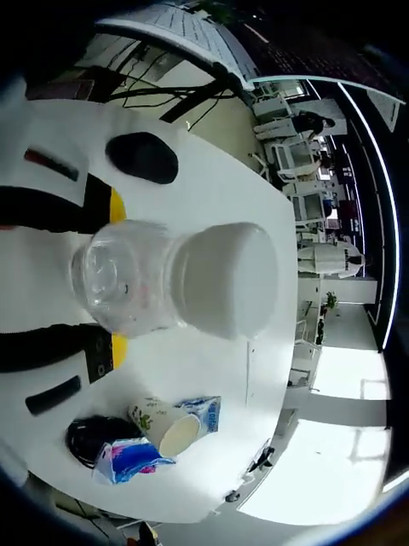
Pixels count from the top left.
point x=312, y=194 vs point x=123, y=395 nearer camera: Point x=123, y=395
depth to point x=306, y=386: 1.147 meters
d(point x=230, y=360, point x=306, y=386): 1.323 meters
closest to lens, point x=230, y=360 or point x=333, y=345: Point x=230, y=360
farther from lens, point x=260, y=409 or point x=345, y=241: Point x=345, y=241
